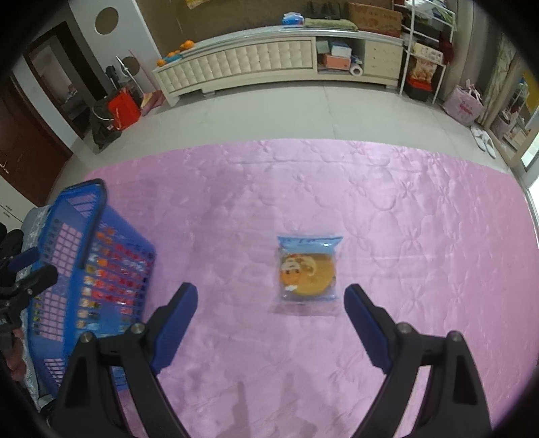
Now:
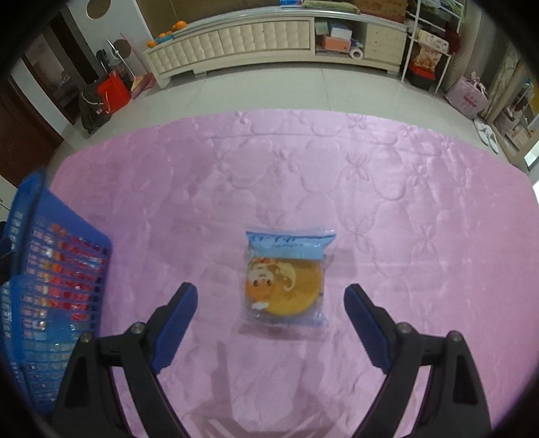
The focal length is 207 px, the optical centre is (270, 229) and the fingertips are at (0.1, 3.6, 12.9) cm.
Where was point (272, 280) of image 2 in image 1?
[299, 269]
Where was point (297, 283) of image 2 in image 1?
[317, 270]
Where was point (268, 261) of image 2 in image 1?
[296, 256]
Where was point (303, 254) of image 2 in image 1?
[320, 250]
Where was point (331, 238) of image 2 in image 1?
[340, 239]
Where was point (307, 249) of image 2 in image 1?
[322, 247]
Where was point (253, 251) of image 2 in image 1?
[284, 250]
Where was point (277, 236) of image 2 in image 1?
[300, 239]
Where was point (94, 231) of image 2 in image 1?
[142, 239]
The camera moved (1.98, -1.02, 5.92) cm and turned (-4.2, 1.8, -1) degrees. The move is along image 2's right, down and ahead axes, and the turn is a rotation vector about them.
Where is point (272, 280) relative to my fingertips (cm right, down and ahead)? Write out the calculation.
Same point in image 1: (299, 269)
Lens distortion: small
With the camera's turn undone = (299, 269) rotated by (4.2, -1.8, 1) degrees = (292, 254)
Parallax in y = 254 - 280 = -26 px
Pixels from centre = 254 - 229 = 25 px
Depth = (focal length * move down - pixels from centre * move ahead) / parallax = (207 * (-1.02) - 25 * 5.92) / (-26) = (-211.14 - 148) / (-26) = -359.14 / (-26) = 13.8 cm
Right of the camera = (x - centre x) * depth / focal length = (272 - 270) * 13.8 / 207 = 0.1 cm
Down from the camera = (y - centre y) * depth / focal length = (280 - 229) * 13.8 / 207 = 3.4 cm
Offset = (right, down, depth) - fingertips = (0.1, 3.4, 13.8) - (0.1, 3.6, 12.9) = (0.0, -0.2, 0.9) cm
Would the fingertips close on that exact spot? maybe
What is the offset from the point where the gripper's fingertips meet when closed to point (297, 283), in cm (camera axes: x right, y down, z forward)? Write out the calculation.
Same point in image 1: (317, 270)
Lens distortion: small
With the camera's turn undone = (317, 270) rotated by (4.2, -1.8, 1) degrees = (309, 255)
Parallax in y = 255 - 283 = -28 px
Pixels from centre = 255 - 229 = 26 px
Depth = (focal length * move down - pixels from centre * move ahead) / parallax = (207 * (-1.02) - 26 * 5.92) / (-28) = (-211.14 - 153.92) / (-28) = -365.06 / (-28) = 13.0 cm
Right of the camera = (x - centre x) * depth / focal length = (297 - 270) * 13.0 / 207 = 1.7 cm
Down from the camera = (y - centre y) * depth / focal length = (283 - 229) * 13.0 / 207 = 3.4 cm
Offset = (right, down, depth) - fingertips = (1.7, 3.4, 13.0) - (0.1, 3.6, 12.9) = (1.6, -0.2, 0.1) cm
Would the fingertips close on that exact spot? yes
